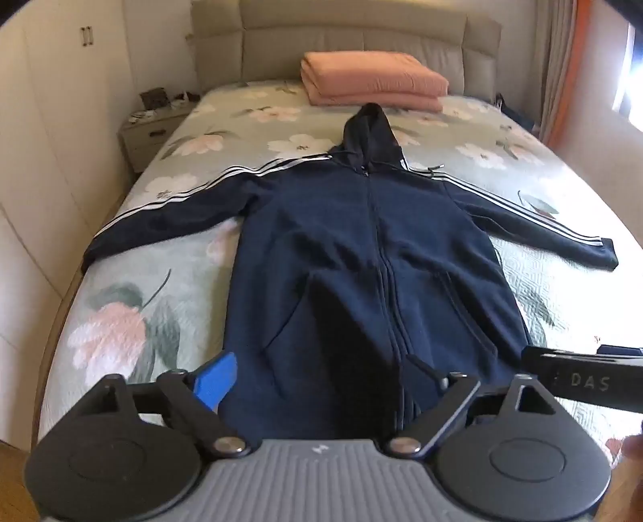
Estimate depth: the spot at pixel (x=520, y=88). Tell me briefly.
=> The distance from the camera to the spot at pixel (x=520, y=88) is 159.1 centimeters.
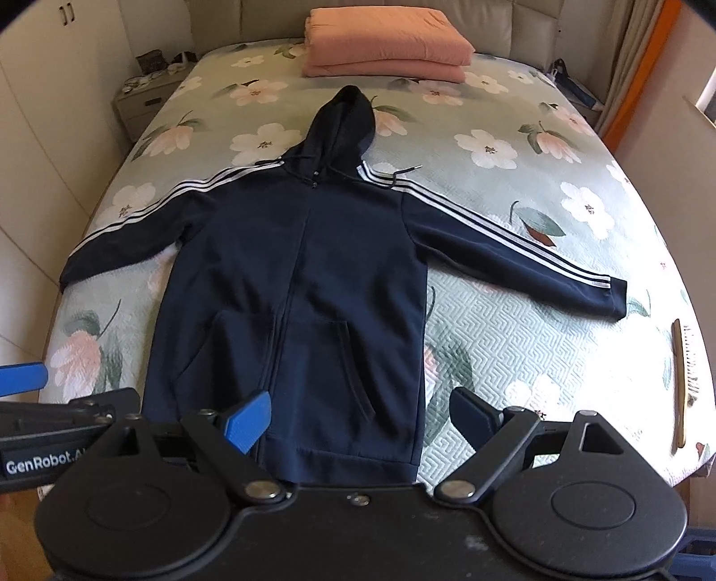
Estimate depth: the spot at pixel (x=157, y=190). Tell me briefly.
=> The distance from the camera to the spot at pixel (x=157, y=190) is 71.3 centimeters.
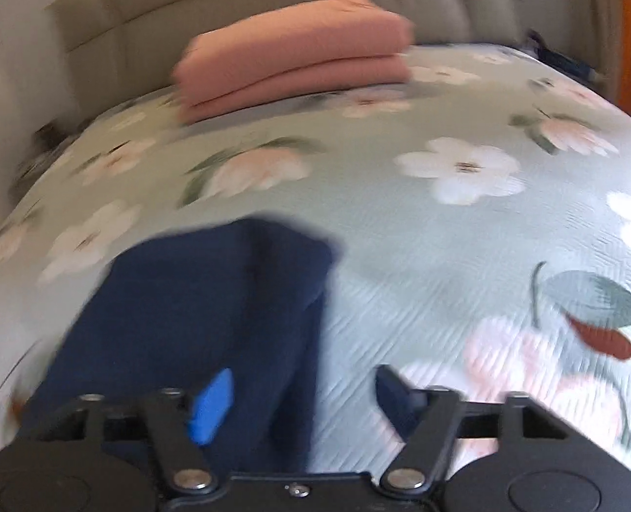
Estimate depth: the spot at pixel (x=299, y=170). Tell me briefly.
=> The distance from the camera to the spot at pixel (x=299, y=170) is 57.5 centimeters.
